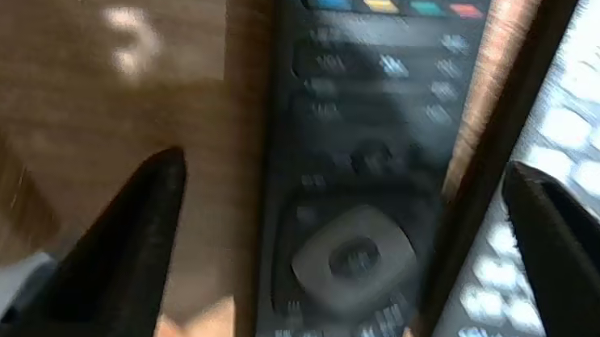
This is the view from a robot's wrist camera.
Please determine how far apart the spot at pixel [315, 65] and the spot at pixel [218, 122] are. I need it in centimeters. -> 3.1 centimeters
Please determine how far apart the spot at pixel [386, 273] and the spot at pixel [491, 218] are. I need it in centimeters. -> 3.4 centimeters
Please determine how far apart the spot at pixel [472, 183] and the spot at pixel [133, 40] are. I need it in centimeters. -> 9.9 centimeters
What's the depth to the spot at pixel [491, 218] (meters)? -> 0.144 meters
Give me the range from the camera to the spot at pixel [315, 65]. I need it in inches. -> 4.6 inches
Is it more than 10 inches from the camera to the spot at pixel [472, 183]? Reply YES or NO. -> NO
